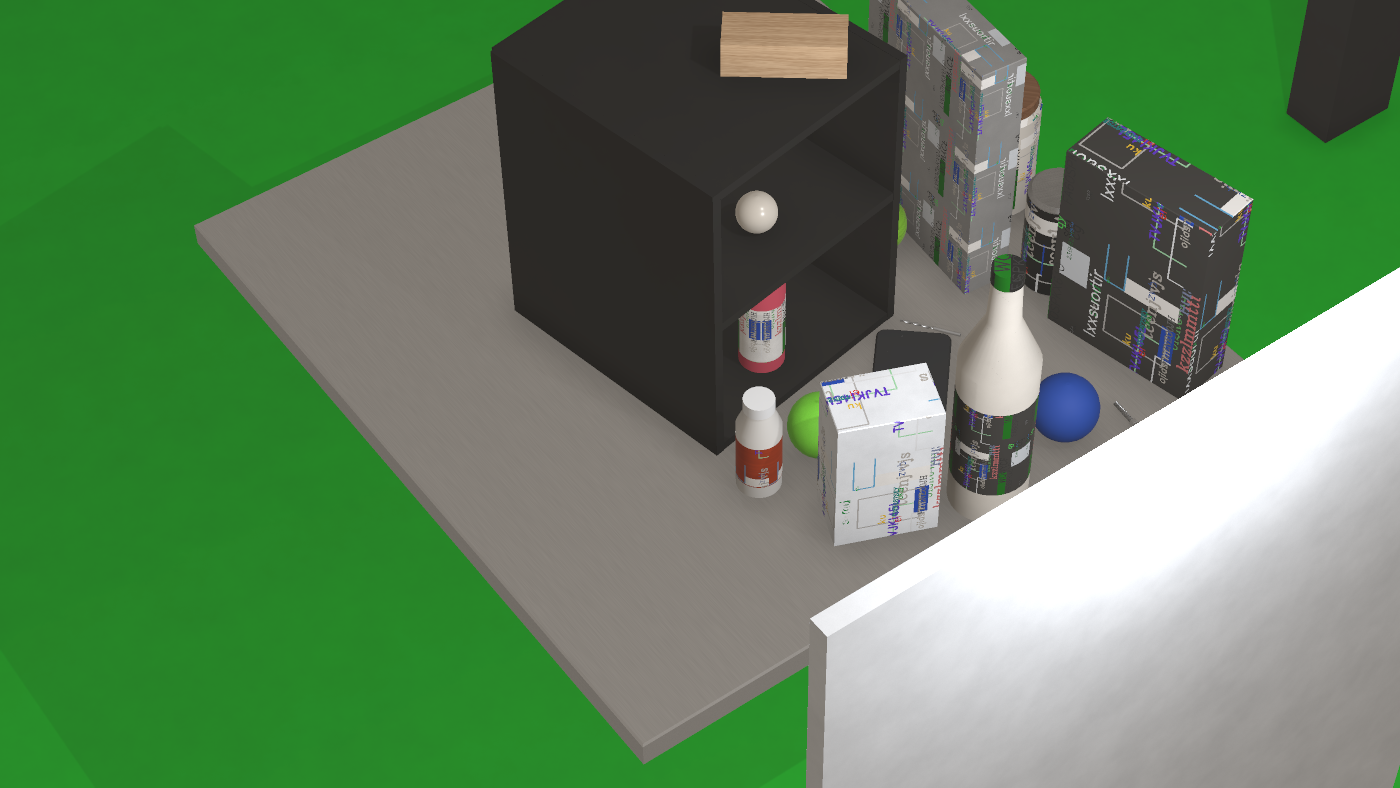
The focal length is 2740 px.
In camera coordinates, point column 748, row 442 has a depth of 2.52m.
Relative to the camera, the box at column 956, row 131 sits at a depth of 2.62m.
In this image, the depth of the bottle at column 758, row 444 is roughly 2.52m.
